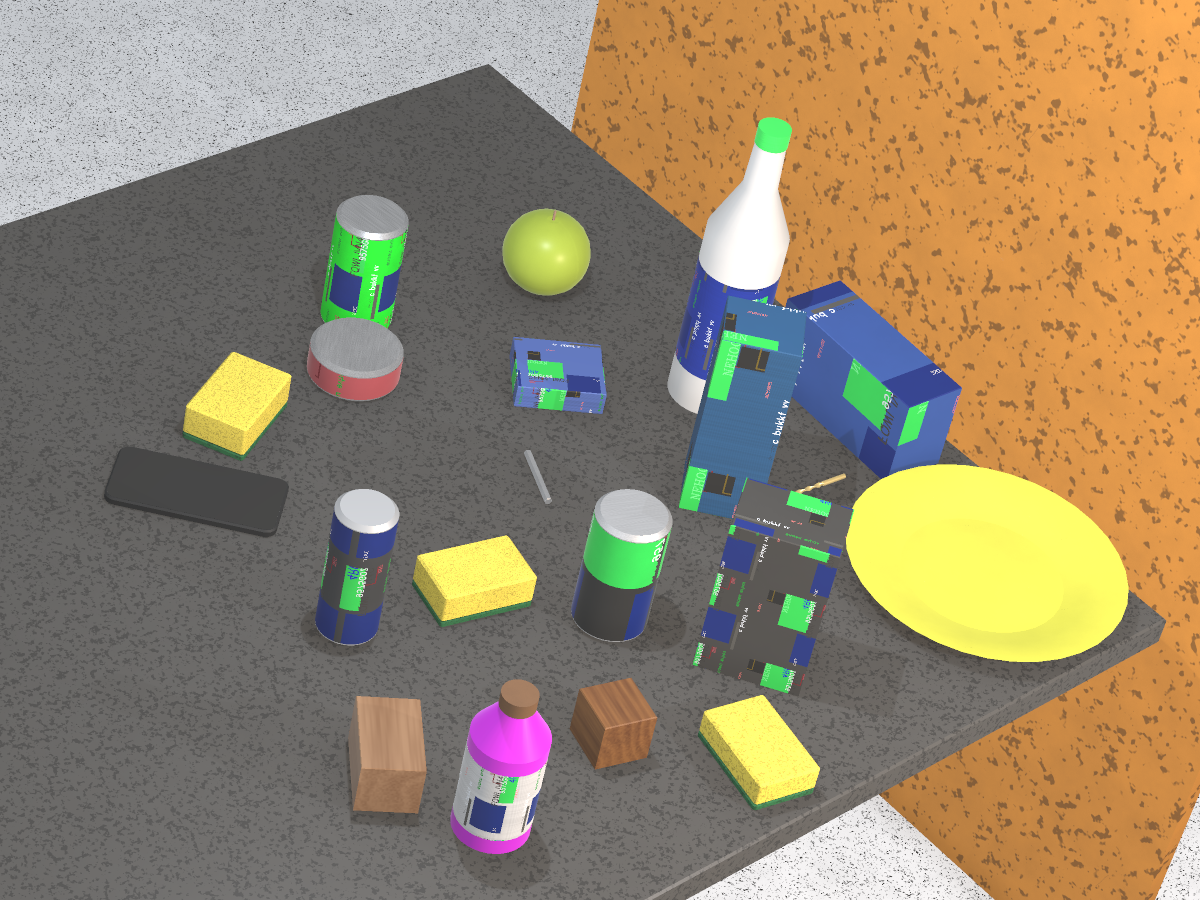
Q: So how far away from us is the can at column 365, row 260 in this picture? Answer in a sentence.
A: The can at column 365, row 260 sits about 3.06 m away.
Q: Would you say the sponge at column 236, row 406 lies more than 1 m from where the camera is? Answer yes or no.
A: yes
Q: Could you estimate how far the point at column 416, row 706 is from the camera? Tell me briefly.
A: 2.71 m.
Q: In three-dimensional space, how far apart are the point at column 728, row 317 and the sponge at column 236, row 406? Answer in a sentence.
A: It's about 0.44 m.
